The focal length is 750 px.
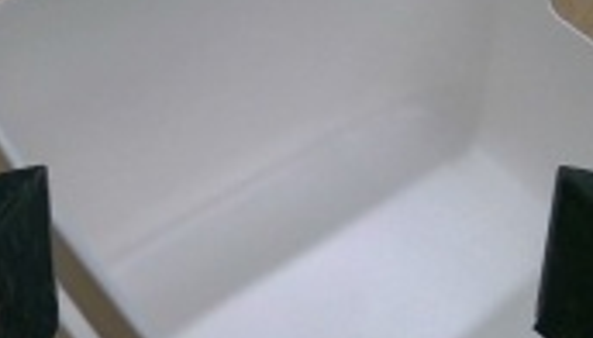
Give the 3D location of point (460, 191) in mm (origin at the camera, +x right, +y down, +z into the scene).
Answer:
(79, 11, 375)

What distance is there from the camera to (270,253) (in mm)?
328

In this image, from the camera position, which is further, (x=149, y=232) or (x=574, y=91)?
(x=574, y=91)

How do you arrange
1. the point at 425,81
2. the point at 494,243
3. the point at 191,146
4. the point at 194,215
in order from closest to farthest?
the point at 191,146, the point at 194,215, the point at 494,243, the point at 425,81

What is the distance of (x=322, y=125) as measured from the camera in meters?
0.371

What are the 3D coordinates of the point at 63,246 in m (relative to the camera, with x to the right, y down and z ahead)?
(-0.049, 0.016, 0.154)

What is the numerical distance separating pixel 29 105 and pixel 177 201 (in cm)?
11.3

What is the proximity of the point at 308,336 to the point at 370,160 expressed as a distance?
104 mm

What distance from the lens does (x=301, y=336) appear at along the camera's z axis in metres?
0.306

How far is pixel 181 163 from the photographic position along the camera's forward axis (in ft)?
0.993

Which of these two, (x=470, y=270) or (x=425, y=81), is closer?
(x=470, y=270)

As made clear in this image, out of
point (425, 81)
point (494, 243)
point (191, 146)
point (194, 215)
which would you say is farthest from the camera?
point (425, 81)

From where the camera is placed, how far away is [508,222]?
14.50 inches

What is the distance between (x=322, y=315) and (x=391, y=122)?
120 millimetres

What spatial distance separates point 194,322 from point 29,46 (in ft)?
0.459

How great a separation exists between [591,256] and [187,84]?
0.657 ft

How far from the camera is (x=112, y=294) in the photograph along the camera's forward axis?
143 millimetres

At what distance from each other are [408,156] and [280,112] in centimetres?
7.9

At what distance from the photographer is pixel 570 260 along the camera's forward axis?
0.321 ft

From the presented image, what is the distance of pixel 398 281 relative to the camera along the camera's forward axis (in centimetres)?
33.4

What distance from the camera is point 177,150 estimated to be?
0.295m

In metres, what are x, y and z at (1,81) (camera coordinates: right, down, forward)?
(-0.080, -0.024, 0.197)
